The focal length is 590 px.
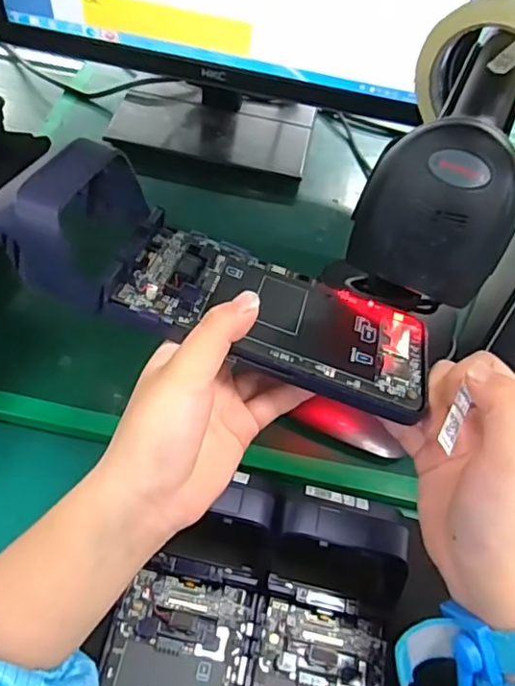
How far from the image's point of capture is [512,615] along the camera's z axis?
0.26 m

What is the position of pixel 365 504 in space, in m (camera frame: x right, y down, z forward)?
(0.066, 0.100, 0.363)

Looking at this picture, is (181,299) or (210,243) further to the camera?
(210,243)

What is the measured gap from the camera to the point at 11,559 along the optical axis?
0.853ft

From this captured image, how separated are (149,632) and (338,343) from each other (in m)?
0.20

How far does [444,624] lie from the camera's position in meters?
0.28

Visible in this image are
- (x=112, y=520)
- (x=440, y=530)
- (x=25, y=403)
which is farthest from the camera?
(x=25, y=403)

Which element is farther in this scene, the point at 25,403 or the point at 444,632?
the point at 25,403

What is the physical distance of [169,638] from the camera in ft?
1.10

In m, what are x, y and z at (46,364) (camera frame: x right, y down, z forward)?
(-0.162, 0.017, 0.446)

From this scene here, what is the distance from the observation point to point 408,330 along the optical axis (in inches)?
12.65

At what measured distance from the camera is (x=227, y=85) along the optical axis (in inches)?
22.51

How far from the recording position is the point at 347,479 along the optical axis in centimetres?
40.1

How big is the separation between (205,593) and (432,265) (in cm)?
23.1

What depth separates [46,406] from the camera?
43.5cm

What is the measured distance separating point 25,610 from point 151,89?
56.9 cm

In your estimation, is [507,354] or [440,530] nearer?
[440,530]

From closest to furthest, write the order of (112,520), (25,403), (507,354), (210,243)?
(112,520), (210,243), (507,354), (25,403)

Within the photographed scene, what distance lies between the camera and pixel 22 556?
25.6 centimetres

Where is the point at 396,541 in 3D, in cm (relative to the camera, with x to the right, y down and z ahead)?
(8.2, 11.7, 34.9)

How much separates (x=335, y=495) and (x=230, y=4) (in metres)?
0.42

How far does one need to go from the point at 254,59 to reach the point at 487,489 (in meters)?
0.45

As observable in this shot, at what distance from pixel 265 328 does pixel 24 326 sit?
0.25m
